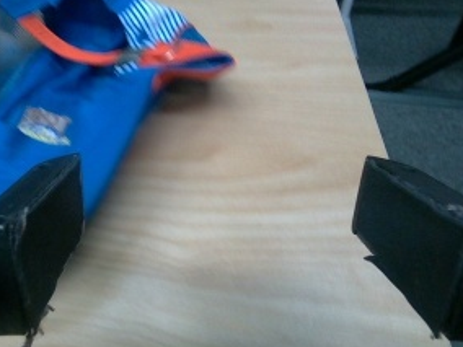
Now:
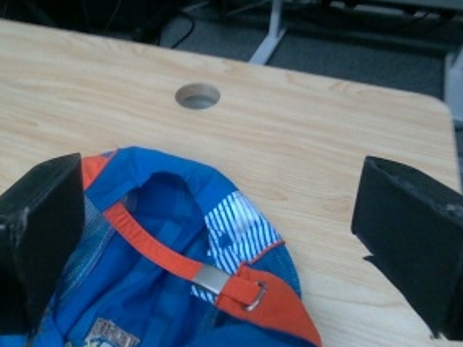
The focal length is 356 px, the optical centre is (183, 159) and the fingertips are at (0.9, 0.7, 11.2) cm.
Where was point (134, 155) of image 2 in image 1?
out of view
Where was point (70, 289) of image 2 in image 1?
out of view
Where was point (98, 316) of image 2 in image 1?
[28, 106]
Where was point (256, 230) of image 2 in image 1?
[168, 20]
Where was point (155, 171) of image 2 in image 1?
out of view
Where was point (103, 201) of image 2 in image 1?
[16, 10]
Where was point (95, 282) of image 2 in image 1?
[21, 88]
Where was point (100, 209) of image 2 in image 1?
[13, 16]
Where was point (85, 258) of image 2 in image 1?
[8, 77]
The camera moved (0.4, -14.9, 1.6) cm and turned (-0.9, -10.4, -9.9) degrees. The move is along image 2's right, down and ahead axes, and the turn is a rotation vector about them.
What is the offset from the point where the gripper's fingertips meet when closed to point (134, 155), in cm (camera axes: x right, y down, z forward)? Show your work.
Same point in image 1: out of view, so can't triangulate
Depth by eye ≈ 26.1 cm
Right of the camera = (x − centre x) × depth ÷ focal length = (134 − 183) × 26.1 ÷ 356 = -3.6 cm
Down from the camera = (y − centre y) × depth ÷ focal length = (155 − 159) × 26.1 ÷ 356 = -0.3 cm
From the fingertips = (right, down, depth) − fingertips = (-3.6, -0.3, 26.1) − (0.9, 0.7, 11.2) = (-4.5, -1.0, 14.9) cm
Between the fingers? no
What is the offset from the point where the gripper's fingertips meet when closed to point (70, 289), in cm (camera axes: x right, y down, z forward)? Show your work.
Same point in image 1: out of view, so can't triangulate
Depth by eye ≈ 23.9 cm
Right of the camera = (x − centre x) × depth ÷ focal length = (70 − 183) × 23.9 ÷ 356 = -7.6 cm
Down from the camera = (y − centre y) × depth ÷ focal length = (289 − 159) × 23.9 ÷ 356 = 8.7 cm
From the fingertips = (right, down, depth) − fingertips = (-7.6, 8.7, 23.9) − (0.9, 0.7, 11.2) = (-8.5, 8.0, 12.7) cm
Between the fingers? no
